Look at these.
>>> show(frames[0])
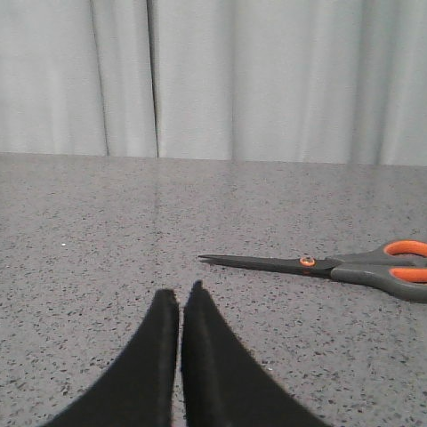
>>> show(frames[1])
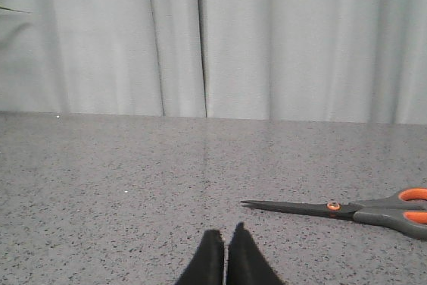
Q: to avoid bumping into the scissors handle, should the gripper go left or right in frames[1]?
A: left
